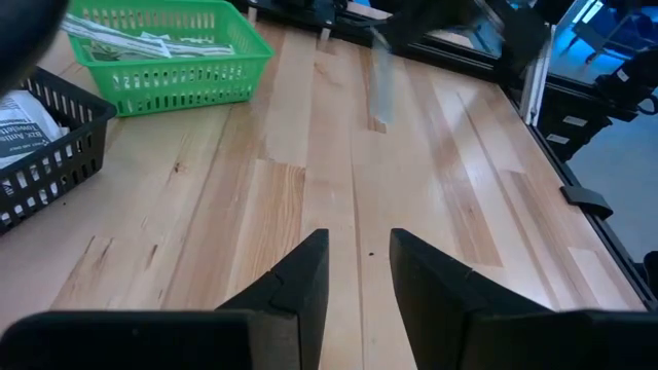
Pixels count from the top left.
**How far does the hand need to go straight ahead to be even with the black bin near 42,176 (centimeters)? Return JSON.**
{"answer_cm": 8.4}

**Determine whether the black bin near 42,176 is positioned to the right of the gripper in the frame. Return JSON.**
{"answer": false}

